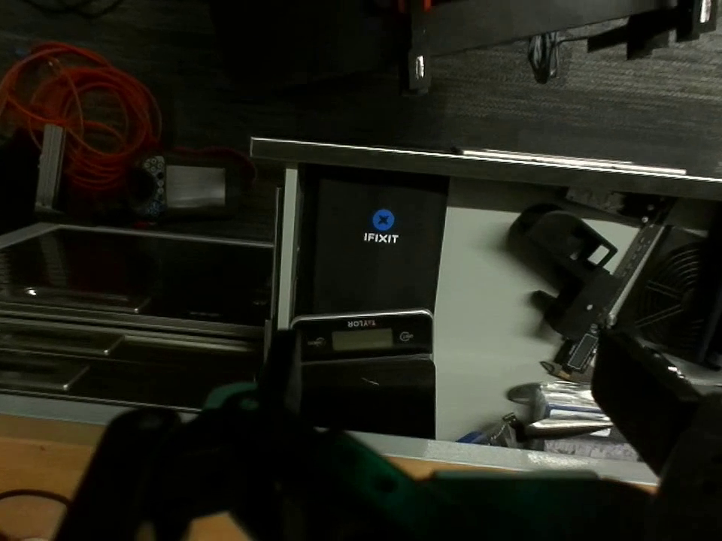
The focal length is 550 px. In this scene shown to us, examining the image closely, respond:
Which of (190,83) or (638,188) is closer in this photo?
(638,188)

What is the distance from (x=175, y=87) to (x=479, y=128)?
0.704 m

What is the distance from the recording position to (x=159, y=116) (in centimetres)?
128.3

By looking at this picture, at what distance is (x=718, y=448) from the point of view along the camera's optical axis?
0.313 feet

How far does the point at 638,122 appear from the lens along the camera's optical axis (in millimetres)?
1288

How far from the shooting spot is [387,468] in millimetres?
88

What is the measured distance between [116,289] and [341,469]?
823 mm

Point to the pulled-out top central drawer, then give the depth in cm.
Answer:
[486, 300], 59.4 cm

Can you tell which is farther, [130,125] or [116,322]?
[130,125]

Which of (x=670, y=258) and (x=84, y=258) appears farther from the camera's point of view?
(x=84, y=258)

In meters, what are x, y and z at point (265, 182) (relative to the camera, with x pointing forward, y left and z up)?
(1.304, 0.228, 0.210)

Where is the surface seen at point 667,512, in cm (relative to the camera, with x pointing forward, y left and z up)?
(7.7, -4.2, -3.4)

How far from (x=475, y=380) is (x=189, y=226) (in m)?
0.936

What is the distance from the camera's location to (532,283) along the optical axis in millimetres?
586

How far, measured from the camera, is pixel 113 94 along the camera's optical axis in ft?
4.172

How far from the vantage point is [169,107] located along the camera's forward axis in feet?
4.189

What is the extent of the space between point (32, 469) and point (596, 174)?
22.43 inches

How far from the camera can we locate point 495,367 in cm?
61.9
